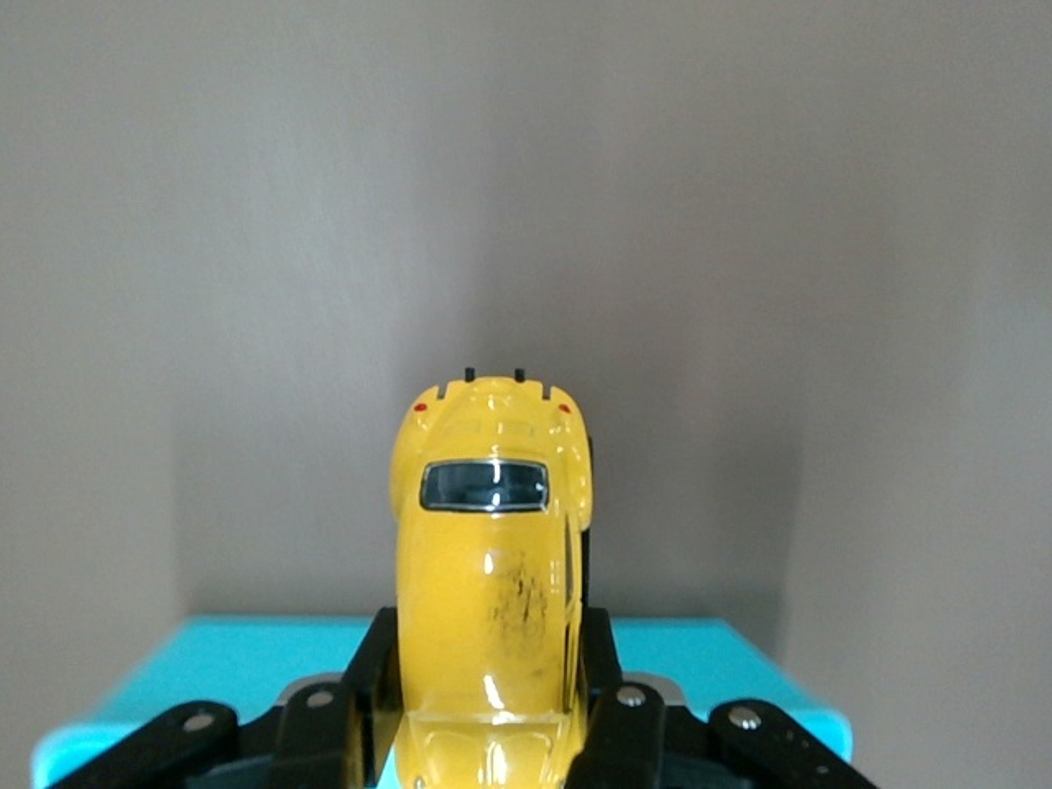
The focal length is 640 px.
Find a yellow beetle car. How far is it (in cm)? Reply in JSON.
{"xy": [490, 464], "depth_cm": 13.9}
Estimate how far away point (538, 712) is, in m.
0.134
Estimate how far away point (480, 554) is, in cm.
13.4
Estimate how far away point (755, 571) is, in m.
0.333
